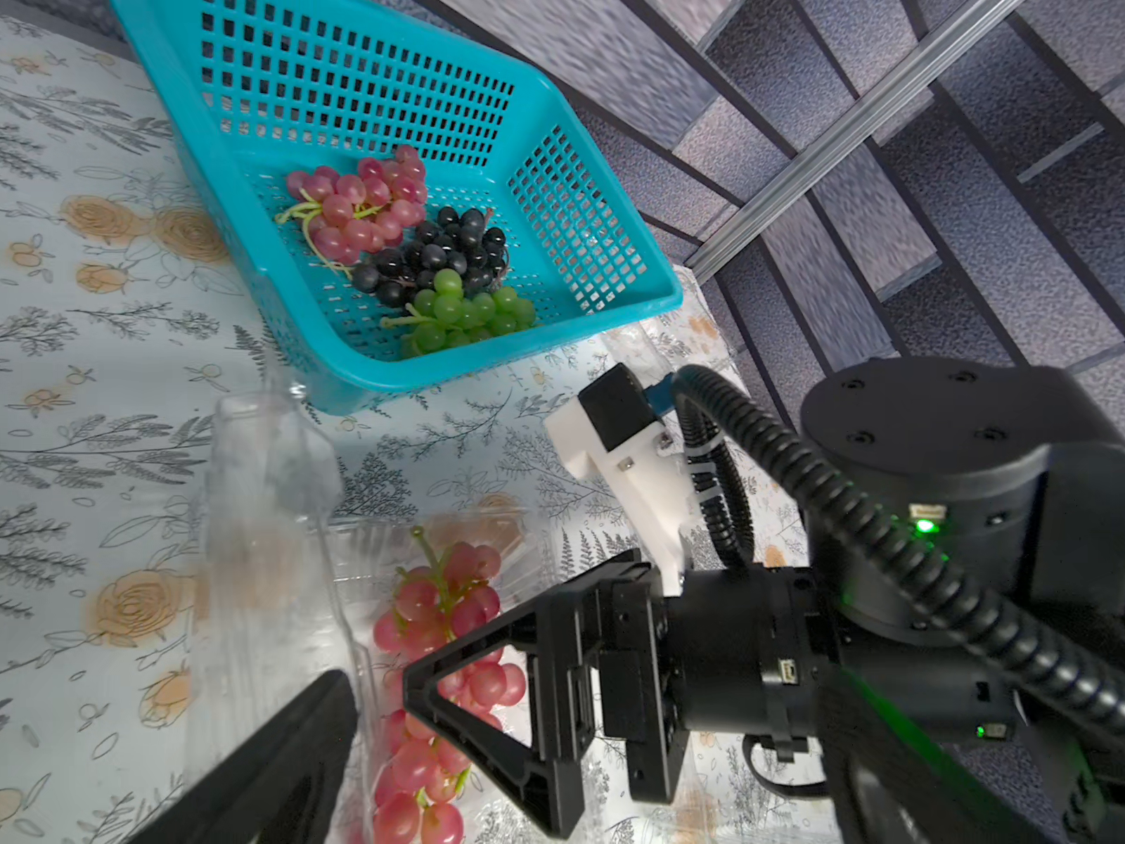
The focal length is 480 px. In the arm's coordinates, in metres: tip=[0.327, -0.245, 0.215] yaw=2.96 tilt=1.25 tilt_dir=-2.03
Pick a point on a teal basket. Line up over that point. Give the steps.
Teal basket: at (300, 83)
Going straight down, the gripper lands at: (310, 769)
Error right in the picture ≈ -0.140 m
Error up in the picture ≈ 0.349 m
Picture right, in the arm's axes = (cos(yaw), sin(yaw)) = (cos(2.96), sin(2.96)) = (-0.984, 0.181)
Picture up, in the arm's axes = (-sin(yaw), cos(yaw)) = (-0.181, -0.984)
Move = error right × picture right + error up × picture up = -0.140 × (-0.984, 0.181) + 0.349 × (-0.181, -0.984) = (0.075, -0.369) m
Target = tip + move = (0.327, -0.245) + (0.075, -0.369) = (0.402, -0.614) m
Distance to move = √(0.075² + (-0.369)²) = 0.377 m
Lined up already (within 0.02 m)? 0.377 ≥ 0.02, so no
